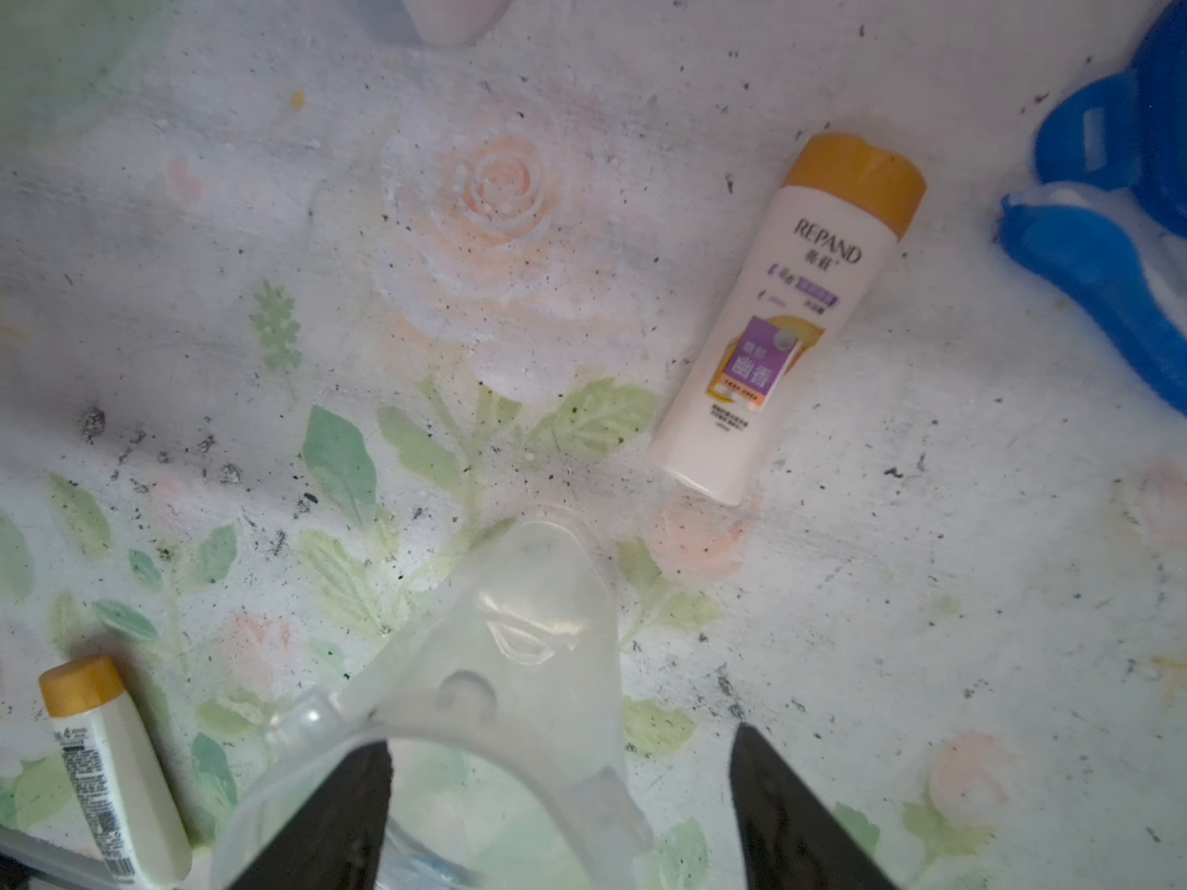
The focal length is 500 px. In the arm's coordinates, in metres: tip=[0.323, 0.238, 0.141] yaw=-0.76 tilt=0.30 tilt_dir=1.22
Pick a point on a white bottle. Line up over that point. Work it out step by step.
White bottle: pixel (849, 196)
Spot straight below the gripper: (596, 527)
Error right in the picture ≈ 0.084 m
Error up in the picture ≈ 0.118 m
Picture right, in the arm's axes = (cos(yaw), sin(yaw)) = (cos(-0.76), sin(-0.76)) = (0.725, -0.689)
Picture up, in the arm's axes = (-sin(yaw), cos(yaw)) = (0.689, 0.725)
Move = error right × picture right + error up × picture up = 0.084 × (0.725, -0.689) + 0.118 × (0.689, 0.725) = (0.142, 0.028) m
New position = tip + move = (0.323, 0.238) + (0.142, 0.028) = (0.465, 0.266) m
Distance to move = √(0.142² + 0.028²) = 0.145 m
Lined up already (within 0.02 m)? 0.145 ≥ 0.02, so no
